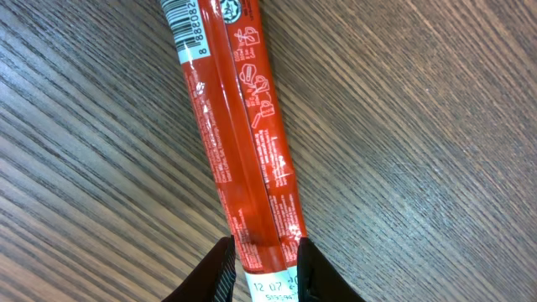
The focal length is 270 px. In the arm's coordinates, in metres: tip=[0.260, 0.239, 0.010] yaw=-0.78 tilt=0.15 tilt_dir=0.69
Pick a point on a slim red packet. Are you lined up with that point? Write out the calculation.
Slim red packet: pixel (215, 26)
Where the gripper would land: (265, 233)
Error right in the image ~ -0.017 m
Error up in the image ~ 0.074 m
Image right, in the arm's axes = (cos(yaw), sin(yaw)) = (cos(-0.78), sin(-0.78)) = (0.711, -0.703)
Image up, in the arm's axes = (-sin(yaw), cos(yaw)) = (0.703, 0.711)
Move = error right * image right + error up * image up = -0.017 * (0.711, -0.703) + 0.074 * (0.703, 0.711) = (0.040, 0.065) m
Goal = tip + move = (0.260, 0.239) + (0.040, 0.065) = (0.300, 0.304) m
Length of the move = sqrt(0.040**2 + 0.065**2) = 0.076 m
Lined up (within 0.02 m)? 0.076 >= 0.02, so no
